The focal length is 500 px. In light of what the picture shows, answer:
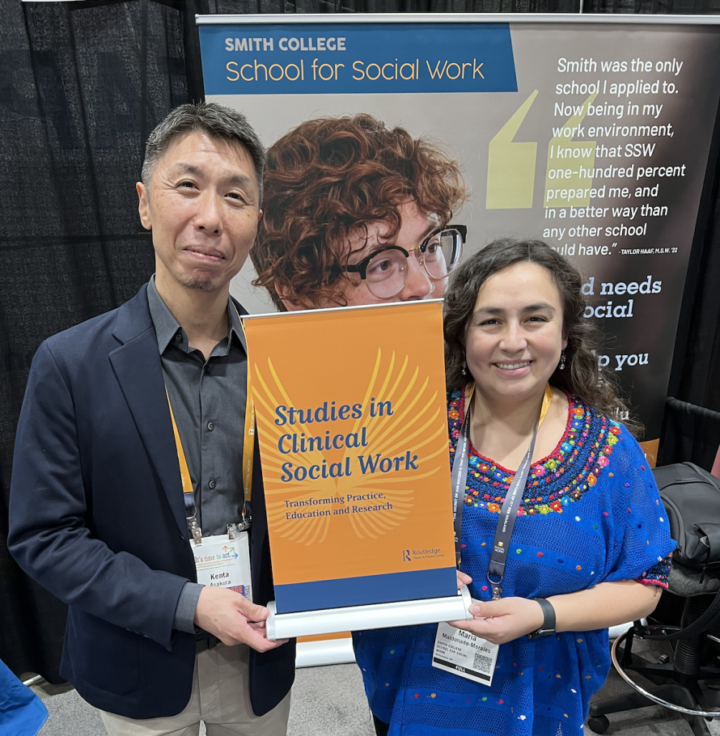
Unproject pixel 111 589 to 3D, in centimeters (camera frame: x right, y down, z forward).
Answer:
(-47, 42, 96)

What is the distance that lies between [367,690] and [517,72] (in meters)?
2.28

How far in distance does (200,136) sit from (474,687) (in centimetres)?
133

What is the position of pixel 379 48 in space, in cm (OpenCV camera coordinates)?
(8, -127, 199)

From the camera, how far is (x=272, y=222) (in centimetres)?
208

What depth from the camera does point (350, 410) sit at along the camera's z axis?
3.09 feet

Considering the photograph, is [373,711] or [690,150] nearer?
[373,711]

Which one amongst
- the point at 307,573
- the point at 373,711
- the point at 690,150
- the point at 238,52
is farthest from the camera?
the point at 690,150

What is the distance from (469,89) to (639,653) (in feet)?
9.15

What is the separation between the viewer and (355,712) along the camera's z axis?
2193mm

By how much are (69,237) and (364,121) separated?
134cm

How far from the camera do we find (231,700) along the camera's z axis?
1200 millimetres

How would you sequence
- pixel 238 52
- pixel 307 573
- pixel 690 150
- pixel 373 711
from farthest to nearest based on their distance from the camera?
pixel 690 150 > pixel 238 52 > pixel 373 711 > pixel 307 573

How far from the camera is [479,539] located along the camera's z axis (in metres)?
1.07

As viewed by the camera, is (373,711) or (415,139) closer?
(373,711)

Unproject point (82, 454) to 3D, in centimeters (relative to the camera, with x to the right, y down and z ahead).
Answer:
(-56, 17, 101)

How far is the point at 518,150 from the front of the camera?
7.05ft

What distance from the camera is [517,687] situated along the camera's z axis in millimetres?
1109

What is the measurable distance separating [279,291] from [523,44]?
142 centimetres

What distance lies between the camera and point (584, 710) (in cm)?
117

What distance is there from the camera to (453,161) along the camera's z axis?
213cm

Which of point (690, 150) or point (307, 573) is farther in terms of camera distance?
point (690, 150)

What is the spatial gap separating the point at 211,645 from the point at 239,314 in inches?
30.1
